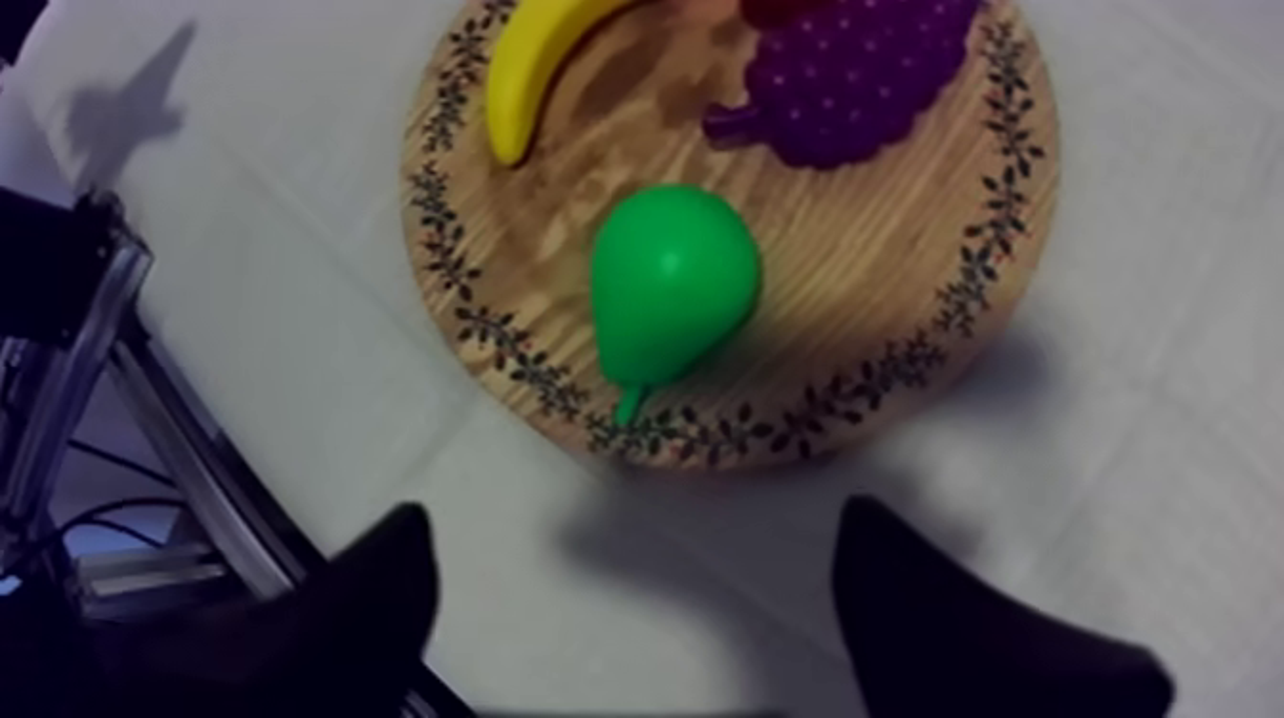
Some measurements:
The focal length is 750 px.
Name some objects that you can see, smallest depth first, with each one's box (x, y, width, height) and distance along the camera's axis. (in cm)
- green toy pear: [592, 185, 170, 241], 25.5 cm
- purple toy grapes: [703, 0, 279, 170], 25.5 cm
- round wooden board: [401, 0, 658, 468], 28.4 cm
- yellow toy banana: [487, 0, 149, 166], 30.8 cm

